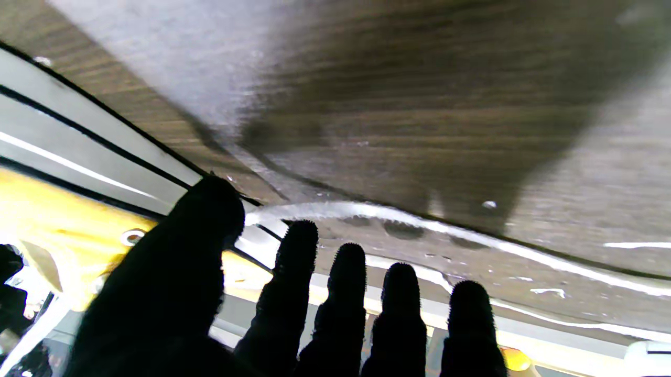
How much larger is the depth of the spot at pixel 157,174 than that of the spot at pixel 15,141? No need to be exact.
30 mm.
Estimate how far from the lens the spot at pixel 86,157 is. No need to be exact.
104 mm.
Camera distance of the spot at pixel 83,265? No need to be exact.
127 mm.
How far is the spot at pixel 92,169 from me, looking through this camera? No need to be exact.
106 mm.
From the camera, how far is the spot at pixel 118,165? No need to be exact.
111 mm.
